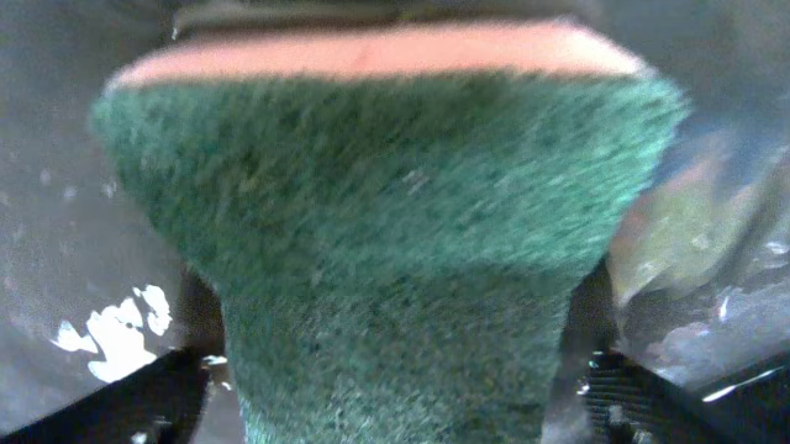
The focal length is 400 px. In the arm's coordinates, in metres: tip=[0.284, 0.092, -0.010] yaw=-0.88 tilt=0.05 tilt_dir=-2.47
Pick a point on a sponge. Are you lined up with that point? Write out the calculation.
Sponge: pixel (390, 209)
Going straight down, the gripper lands at: (392, 365)
Offset right in the picture ≈ -0.001 m
Offset up in the picture ≈ 0.050 m
Picture right, in the arm's axes = (cos(yaw), sin(yaw)) = (cos(-0.88), sin(-0.88)) = (0.637, -0.771)
Picture up, in the arm's axes = (-sin(yaw), cos(yaw)) = (0.771, 0.637)
Move = offset right × picture right + offset up × picture up = -0.001 × (0.637, -0.771) + 0.050 × (0.771, 0.637) = (0.038, 0.033) m
New position = tip + move = (0.284, 0.092) + (0.038, 0.033) = (0.322, 0.125) m
Length of the move = √(0.038² + 0.033²) = 0.050 m
Lined up (within 0.02 m)? 0.050 ≥ 0.02, so no
